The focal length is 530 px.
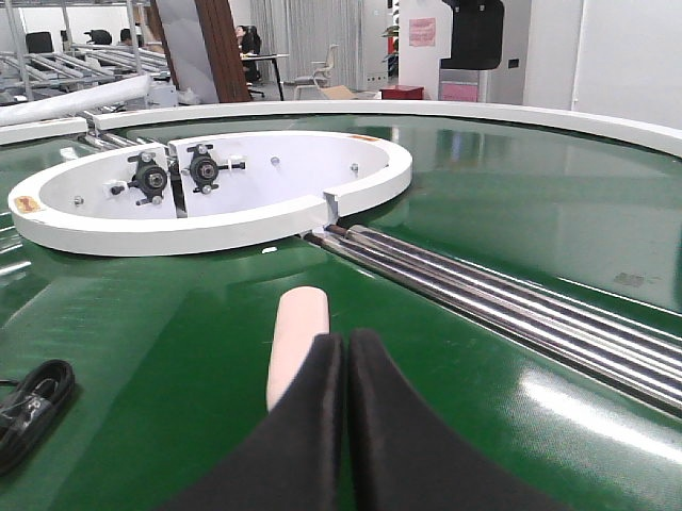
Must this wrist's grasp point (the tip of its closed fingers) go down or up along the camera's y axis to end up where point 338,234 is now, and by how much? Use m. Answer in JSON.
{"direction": "up", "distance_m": 0.037}

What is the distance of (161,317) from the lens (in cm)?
50.0

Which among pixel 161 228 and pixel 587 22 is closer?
pixel 161 228

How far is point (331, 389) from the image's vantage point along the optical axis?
0.316 ft

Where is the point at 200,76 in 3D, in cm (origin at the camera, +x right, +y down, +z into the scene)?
(-58.0, -67.0, 214.8)

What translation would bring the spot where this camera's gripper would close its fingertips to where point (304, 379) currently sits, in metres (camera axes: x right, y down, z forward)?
(-0.012, 0.013, 0.041)

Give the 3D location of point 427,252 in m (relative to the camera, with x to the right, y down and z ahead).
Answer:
(0.101, 0.016, 0.621)

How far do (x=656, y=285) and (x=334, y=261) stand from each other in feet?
1.091

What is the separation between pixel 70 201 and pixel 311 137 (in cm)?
48.7

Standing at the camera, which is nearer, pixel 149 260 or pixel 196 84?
pixel 149 260

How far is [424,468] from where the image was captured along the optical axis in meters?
0.069

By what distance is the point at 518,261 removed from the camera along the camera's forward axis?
59.4cm

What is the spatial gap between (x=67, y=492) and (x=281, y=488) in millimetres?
317

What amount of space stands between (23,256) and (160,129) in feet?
3.003

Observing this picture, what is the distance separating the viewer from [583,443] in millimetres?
331

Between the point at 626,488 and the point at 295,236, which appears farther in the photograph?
the point at 295,236

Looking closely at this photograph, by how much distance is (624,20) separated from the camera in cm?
312.5

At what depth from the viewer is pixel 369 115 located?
1605 mm

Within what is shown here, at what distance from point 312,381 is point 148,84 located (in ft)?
6.632

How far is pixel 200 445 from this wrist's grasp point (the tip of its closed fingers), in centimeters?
26.4

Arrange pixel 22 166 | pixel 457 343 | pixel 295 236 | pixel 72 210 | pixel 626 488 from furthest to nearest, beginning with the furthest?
pixel 22 166 > pixel 72 210 > pixel 295 236 > pixel 457 343 > pixel 626 488

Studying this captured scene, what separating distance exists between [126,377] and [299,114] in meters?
1.374

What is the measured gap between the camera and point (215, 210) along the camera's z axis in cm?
117.2

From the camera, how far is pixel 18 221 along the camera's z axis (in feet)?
2.255

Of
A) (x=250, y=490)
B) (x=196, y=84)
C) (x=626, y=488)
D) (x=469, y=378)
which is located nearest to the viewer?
(x=250, y=490)

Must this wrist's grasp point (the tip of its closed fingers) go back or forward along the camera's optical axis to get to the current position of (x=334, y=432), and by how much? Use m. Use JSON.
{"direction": "back", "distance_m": 0.039}

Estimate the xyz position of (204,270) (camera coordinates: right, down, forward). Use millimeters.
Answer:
(-156, 35, 589)
